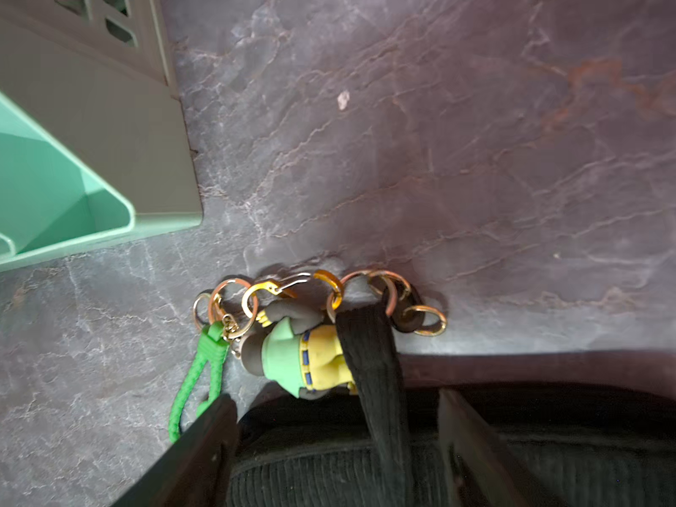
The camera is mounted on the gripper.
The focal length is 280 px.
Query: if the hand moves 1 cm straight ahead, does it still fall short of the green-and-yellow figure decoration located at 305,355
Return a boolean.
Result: True
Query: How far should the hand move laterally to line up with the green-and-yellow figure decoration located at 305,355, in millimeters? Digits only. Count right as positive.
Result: -14
